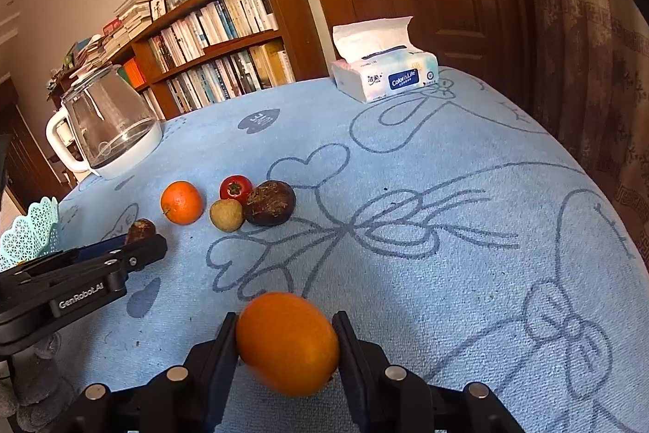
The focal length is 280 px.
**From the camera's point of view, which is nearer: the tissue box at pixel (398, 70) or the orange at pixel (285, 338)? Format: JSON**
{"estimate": "orange"}

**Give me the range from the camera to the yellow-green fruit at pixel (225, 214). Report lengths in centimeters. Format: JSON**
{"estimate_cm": 21}

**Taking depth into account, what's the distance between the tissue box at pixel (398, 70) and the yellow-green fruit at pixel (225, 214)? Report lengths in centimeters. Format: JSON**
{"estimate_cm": 28}

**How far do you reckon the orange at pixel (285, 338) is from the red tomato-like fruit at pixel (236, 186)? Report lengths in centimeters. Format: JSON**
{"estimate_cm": 16}

